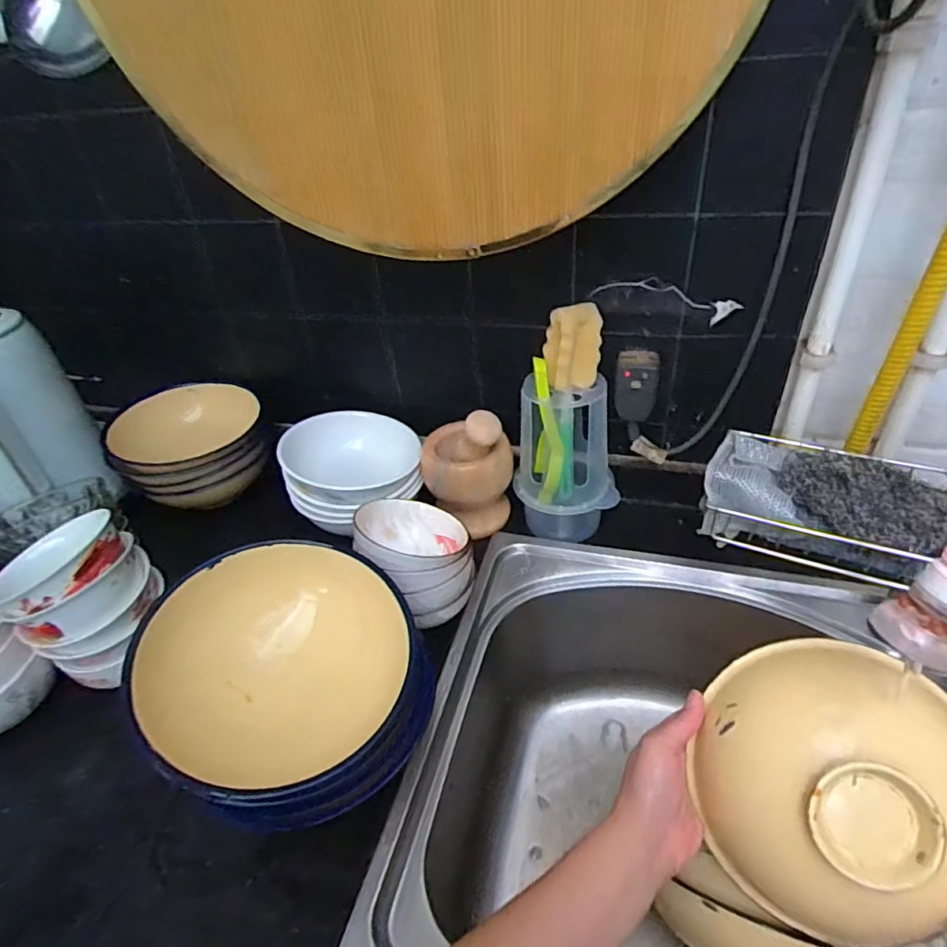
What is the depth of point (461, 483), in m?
0.62
